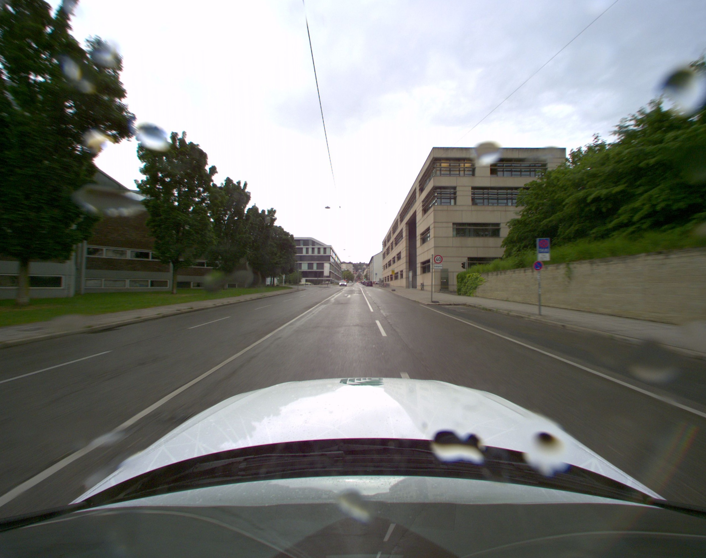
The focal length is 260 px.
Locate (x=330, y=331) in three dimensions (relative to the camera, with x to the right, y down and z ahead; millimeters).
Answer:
(-815, 1575, 7786)

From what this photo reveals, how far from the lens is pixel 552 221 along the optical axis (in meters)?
16.6

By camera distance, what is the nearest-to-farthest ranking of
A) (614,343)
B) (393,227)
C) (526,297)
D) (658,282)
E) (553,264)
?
(614,343) → (658,282) → (553,264) → (526,297) → (393,227)

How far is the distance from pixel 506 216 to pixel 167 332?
116 ft

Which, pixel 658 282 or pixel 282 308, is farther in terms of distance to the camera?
pixel 282 308

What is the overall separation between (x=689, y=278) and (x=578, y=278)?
4041 mm

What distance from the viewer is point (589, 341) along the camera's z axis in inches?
267

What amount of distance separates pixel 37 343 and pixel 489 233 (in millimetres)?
36539

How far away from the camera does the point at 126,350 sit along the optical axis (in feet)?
19.7

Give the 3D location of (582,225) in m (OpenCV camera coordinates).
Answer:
(12.51, -2.83, 14.70)

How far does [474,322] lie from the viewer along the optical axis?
9.71 m

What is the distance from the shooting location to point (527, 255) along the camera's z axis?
55.5 ft

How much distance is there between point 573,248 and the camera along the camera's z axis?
41.8 ft

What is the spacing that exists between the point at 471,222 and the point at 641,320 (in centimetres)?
2506

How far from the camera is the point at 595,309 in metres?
11.1

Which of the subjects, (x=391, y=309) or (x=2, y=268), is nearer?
(x=391, y=309)

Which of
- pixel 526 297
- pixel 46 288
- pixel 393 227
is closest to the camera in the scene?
pixel 526 297

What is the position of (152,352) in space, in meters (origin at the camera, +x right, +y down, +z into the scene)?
(-4.50, 1.62, 5.78)

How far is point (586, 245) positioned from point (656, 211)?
13.4 ft

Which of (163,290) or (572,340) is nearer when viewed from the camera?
(572,340)

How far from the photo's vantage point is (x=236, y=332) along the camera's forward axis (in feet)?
25.7

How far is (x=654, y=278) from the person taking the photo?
9.02m

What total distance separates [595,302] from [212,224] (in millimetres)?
30856
